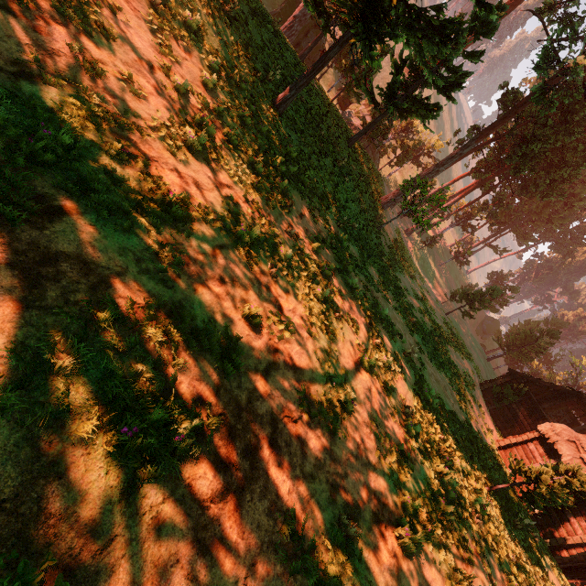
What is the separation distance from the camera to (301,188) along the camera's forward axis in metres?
13.7

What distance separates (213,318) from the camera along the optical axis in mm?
5484

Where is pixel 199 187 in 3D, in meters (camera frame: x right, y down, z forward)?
(-2.39, -2.69, 7.45)

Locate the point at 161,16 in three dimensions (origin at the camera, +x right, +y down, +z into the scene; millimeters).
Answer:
(-4278, -8988, 9539)

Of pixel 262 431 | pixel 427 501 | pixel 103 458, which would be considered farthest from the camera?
pixel 427 501

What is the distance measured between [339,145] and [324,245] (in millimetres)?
13225

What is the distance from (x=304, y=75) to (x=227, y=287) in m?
12.6

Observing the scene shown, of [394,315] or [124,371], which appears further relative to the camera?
[394,315]

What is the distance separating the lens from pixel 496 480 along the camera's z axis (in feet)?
47.1

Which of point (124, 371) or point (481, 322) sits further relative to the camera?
point (481, 322)

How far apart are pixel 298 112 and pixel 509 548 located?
895 inches

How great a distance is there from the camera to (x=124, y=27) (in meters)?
7.88

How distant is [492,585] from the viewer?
8.43 m

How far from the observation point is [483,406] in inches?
917

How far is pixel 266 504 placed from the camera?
14.4 feet

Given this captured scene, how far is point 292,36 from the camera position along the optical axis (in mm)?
28938

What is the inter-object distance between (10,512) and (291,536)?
360 cm

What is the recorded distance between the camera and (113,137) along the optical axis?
19.5 ft

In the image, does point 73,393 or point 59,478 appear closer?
point 59,478

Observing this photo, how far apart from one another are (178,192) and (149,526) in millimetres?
6028

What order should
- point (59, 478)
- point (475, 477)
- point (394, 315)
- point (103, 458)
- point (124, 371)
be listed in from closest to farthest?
1. point (59, 478)
2. point (103, 458)
3. point (124, 371)
4. point (475, 477)
5. point (394, 315)

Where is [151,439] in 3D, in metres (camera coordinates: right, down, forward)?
(-1.69, 1.74, 3.50)

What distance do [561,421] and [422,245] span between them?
2847 centimetres
